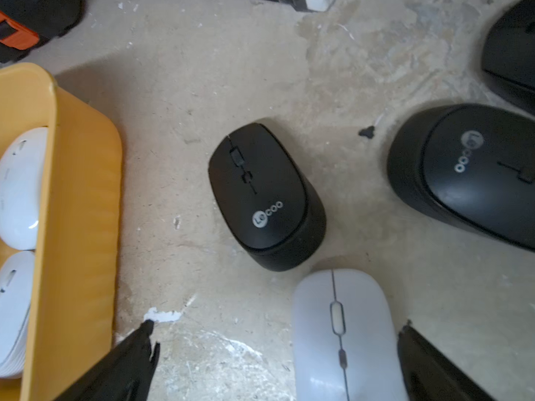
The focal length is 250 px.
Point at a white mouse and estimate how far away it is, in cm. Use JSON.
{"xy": [14, 195], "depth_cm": 21.4}
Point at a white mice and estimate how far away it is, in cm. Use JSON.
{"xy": [350, 385], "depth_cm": 13.2}
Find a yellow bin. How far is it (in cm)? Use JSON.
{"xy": [14, 100], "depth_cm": 21.4}
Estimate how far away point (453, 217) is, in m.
0.127
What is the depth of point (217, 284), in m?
0.184
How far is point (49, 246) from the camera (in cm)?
15.2
